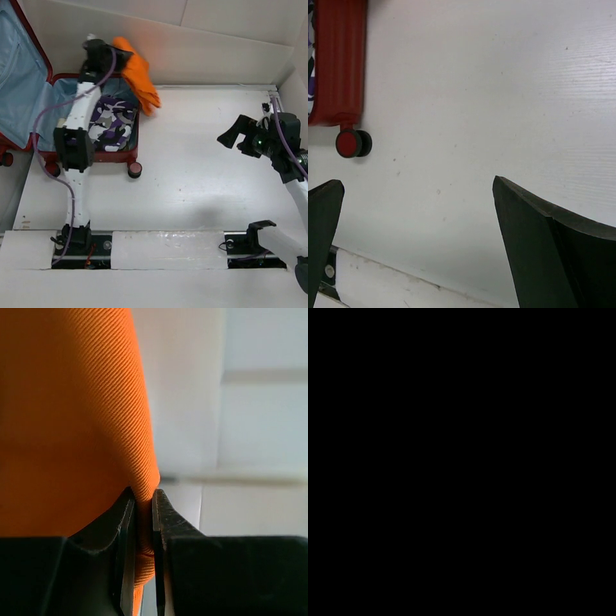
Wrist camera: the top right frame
Lateral offset direction of the wheel at [353, 142] relative to the TCP: left or right? Tell me briefly. Left, I think.
How far forward of the tool tip is the wheel at [353, 142], along the tool axis? Tell me briefly. 24.2 cm forward.
